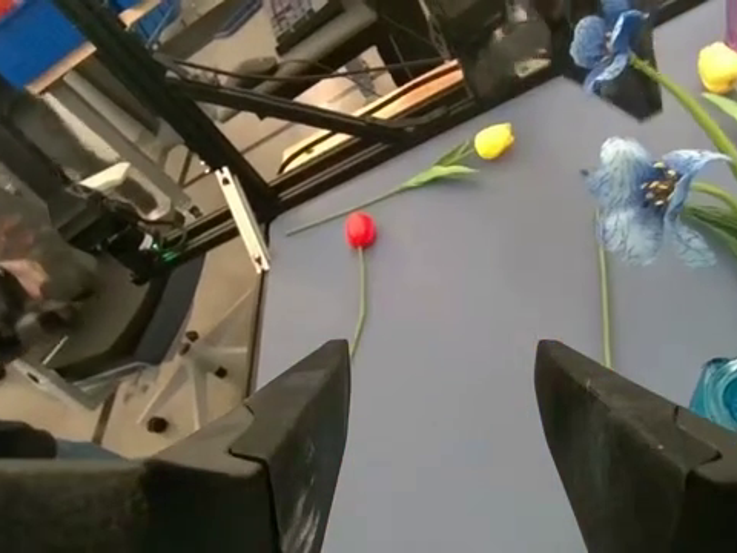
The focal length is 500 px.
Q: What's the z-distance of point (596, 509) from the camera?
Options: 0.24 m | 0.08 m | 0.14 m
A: 0.08 m
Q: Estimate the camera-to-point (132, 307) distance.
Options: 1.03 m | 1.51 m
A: 1.51 m
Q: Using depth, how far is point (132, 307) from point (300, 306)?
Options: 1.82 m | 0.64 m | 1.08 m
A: 1.08 m
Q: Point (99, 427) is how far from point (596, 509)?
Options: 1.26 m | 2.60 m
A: 2.60 m
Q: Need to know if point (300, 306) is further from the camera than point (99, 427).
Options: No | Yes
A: No
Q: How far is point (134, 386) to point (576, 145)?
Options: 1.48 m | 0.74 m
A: 1.48 m
